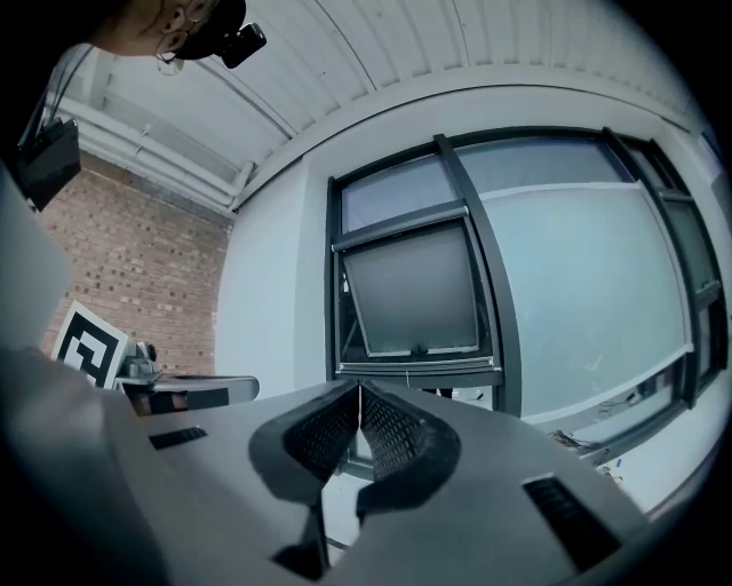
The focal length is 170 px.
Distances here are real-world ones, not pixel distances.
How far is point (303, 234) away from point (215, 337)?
1238 mm

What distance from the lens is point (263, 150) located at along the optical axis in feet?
3.904

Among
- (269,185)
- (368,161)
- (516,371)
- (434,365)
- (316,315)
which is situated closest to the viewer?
(516,371)

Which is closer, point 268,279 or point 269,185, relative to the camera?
point 268,279

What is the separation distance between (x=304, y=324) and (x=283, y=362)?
0.217m

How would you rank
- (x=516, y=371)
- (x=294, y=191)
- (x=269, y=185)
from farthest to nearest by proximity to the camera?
(x=269, y=185), (x=294, y=191), (x=516, y=371)

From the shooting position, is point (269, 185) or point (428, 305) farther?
point (269, 185)

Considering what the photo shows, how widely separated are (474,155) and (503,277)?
99.5 centimetres

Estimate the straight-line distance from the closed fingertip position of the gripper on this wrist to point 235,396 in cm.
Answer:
12.7

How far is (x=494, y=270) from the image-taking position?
0.656 m

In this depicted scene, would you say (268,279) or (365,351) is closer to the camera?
(268,279)

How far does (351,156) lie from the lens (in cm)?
114.3

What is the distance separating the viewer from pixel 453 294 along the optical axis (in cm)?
97.7

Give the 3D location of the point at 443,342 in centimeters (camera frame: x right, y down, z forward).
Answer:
(52.0, 31.8, 105.3)

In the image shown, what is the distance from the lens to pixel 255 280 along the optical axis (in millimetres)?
1031

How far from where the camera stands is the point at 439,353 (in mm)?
1045

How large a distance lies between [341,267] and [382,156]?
0.956m

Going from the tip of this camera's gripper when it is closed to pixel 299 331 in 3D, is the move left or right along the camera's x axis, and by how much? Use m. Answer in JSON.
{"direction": "left", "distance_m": 0.310}

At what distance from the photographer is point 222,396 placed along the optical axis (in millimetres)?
122

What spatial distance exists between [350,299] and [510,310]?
3.013 feet

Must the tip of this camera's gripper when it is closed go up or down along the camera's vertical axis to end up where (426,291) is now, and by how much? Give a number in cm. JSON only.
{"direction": "up", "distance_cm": 7.2}

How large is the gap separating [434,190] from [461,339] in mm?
1018

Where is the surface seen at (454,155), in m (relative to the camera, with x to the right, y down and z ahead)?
(0.574, -0.881, 0.844)

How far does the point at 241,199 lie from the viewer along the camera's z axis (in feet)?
4.762

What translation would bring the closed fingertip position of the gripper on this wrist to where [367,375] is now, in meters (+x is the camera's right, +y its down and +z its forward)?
(0.028, 0.382, 0.763)

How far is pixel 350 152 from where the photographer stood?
111.3cm

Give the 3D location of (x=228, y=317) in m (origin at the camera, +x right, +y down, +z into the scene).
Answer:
(-1.065, 0.183, 1.148)
